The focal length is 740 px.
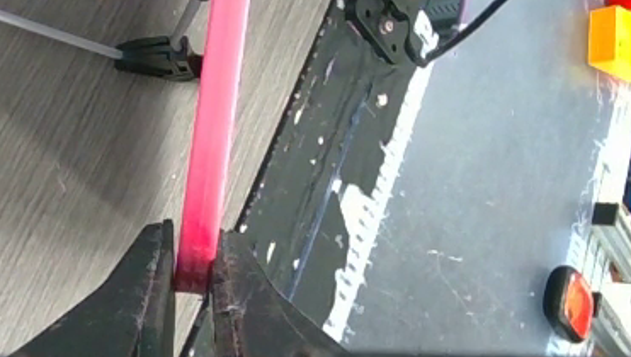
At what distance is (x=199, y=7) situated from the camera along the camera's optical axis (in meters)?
0.421

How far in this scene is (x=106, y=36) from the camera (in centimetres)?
37.0

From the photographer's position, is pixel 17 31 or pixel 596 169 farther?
pixel 596 169

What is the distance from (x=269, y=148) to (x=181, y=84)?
0.085 meters

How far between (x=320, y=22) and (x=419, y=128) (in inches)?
5.63

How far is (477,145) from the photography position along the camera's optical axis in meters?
0.691

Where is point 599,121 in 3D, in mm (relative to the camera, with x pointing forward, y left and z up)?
(940, -334, 70)

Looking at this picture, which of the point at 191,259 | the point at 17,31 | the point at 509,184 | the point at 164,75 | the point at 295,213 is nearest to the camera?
the point at 191,259

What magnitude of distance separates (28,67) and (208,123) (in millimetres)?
243

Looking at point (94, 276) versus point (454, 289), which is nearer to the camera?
point (94, 276)

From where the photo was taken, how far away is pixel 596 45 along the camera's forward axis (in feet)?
2.966

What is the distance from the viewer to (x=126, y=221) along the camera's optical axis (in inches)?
15.04

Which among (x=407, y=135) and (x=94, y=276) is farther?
(x=407, y=135)

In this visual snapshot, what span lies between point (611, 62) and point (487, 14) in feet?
1.221

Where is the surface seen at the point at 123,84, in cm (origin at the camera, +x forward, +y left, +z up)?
(38.0, 10.2, 5.0)

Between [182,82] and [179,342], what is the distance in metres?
0.339

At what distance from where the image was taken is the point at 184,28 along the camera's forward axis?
41.0cm

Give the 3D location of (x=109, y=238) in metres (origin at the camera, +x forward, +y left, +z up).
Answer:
(0.374, 0.108, -0.032)

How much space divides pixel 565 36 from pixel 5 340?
717 millimetres

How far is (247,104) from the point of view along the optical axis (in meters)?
0.457

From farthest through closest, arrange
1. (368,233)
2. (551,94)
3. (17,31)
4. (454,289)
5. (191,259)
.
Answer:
(551,94), (454,289), (368,233), (17,31), (191,259)

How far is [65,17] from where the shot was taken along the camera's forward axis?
35.1 cm

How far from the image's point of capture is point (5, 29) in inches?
12.80
